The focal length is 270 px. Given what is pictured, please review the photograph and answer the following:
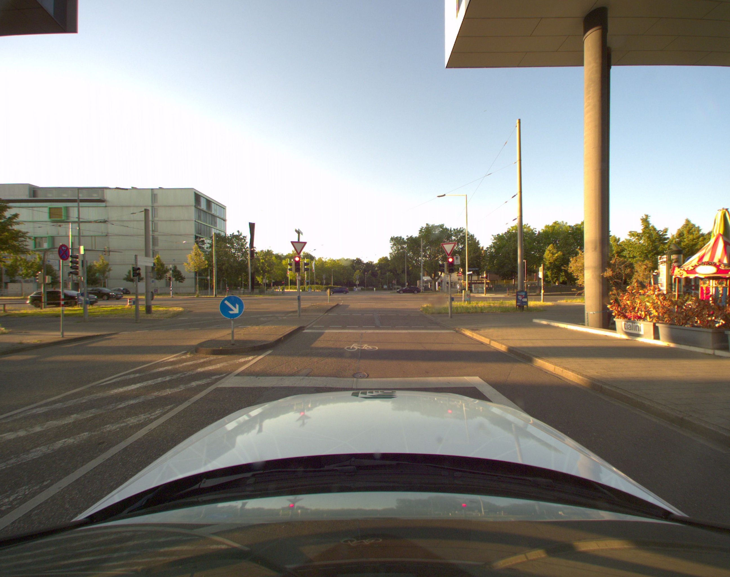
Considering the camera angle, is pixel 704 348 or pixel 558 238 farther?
pixel 558 238

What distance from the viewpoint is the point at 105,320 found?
1471 cm

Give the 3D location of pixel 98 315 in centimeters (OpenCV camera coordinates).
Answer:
(-1624, 168, 1632)

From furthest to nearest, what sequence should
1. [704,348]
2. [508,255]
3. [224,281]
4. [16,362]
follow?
[224,281] > [508,255] > [16,362] > [704,348]

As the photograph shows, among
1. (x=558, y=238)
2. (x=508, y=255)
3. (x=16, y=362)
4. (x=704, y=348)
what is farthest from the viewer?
(x=558, y=238)

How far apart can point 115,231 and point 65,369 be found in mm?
86917

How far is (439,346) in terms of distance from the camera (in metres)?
7.33

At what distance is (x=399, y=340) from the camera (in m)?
8.16

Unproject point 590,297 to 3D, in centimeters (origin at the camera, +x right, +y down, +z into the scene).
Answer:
(757, 35, 939)

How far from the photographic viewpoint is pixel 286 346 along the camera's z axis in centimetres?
734

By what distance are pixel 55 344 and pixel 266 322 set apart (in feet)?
21.4

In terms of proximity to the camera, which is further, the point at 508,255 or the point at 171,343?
the point at 508,255

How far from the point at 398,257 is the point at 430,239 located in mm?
9366

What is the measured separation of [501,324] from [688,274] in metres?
5.11

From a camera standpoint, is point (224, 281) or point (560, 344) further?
point (224, 281)

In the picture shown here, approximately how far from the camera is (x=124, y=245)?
68.7 meters

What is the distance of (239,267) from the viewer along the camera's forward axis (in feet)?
227

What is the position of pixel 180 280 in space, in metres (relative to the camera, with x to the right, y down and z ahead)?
(-44.09, -1.49, 63.58)

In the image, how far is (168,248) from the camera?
68721 millimetres

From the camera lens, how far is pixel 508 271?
204 ft

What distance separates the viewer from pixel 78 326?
1265cm

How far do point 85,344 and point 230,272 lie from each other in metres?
58.1

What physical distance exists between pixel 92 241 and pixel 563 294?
101 meters
